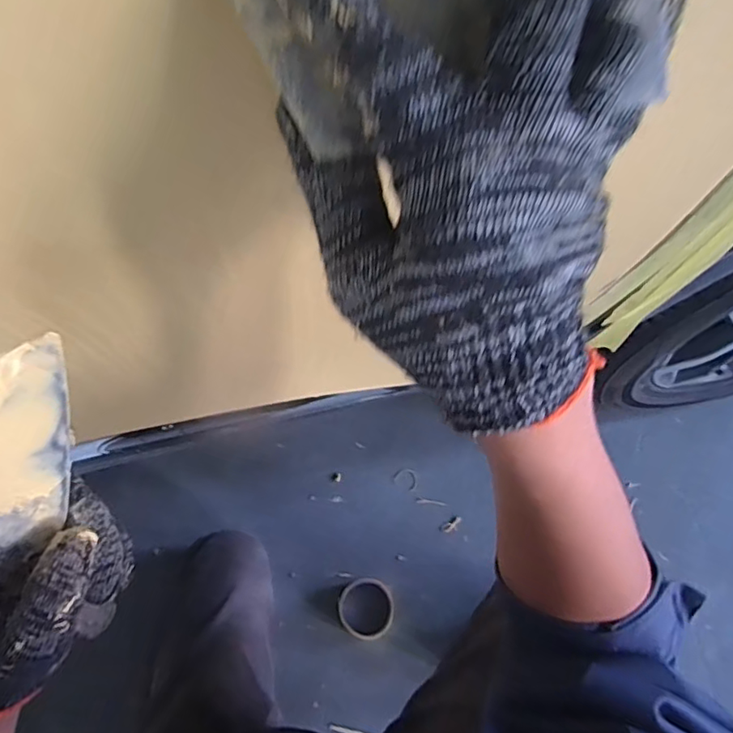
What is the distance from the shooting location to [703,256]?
0.425 metres

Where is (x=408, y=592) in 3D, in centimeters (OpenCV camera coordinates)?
(6.8, 36.5, 89.4)

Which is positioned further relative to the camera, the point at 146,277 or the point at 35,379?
the point at 146,277

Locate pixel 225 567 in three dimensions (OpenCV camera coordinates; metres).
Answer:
(-0.197, 0.281, 0.770)

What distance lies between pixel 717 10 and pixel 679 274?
247 mm

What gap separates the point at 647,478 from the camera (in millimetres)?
1048

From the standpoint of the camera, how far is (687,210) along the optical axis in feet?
1.169

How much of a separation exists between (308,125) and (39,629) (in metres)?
0.247

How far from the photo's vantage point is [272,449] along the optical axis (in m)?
0.973

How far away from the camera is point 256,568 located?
0.809 metres

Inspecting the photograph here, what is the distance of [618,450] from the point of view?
105.0cm

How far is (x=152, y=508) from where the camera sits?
0.960 m

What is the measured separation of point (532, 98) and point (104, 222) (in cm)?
18.5

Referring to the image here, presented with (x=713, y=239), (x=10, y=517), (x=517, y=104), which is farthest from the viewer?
(x=713, y=239)

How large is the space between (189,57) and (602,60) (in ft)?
0.436

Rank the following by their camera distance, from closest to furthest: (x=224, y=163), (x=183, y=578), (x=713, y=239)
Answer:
1. (x=224, y=163)
2. (x=713, y=239)
3. (x=183, y=578)

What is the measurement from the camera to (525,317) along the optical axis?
17.7 centimetres

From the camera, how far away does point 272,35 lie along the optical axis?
16.4 centimetres

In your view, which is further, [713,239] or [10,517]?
[713,239]

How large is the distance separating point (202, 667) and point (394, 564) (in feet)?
1.173

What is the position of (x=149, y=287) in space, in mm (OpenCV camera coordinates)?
(-117, -43, 295)

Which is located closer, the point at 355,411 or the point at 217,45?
the point at 217,45

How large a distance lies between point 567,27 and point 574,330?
9.4 cm
